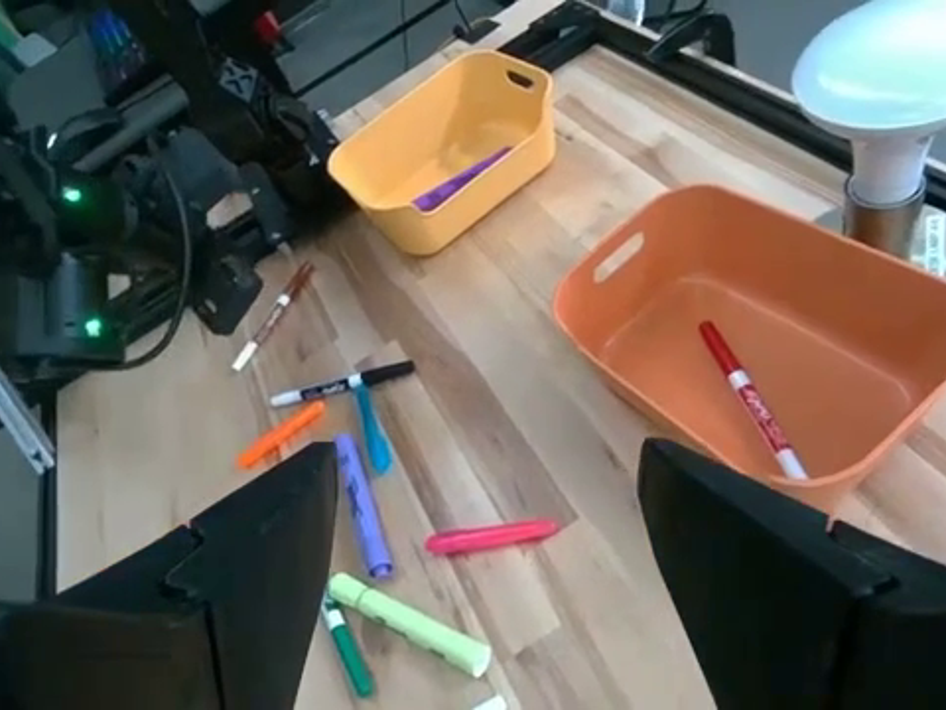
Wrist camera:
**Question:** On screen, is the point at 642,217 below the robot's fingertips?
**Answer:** No.

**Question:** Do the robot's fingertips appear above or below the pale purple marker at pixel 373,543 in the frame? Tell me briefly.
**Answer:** In the frame, the robot's fingertips are above the pale purple marker at pixel 373,543.

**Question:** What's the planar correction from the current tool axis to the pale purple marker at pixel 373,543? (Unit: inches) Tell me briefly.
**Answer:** It's 2.1 in to the left and 8.5 in down.

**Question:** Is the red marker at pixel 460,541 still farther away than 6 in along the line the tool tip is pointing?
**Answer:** yes

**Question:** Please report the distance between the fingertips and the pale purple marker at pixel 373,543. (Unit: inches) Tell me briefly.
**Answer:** Looks like 13.7 in.

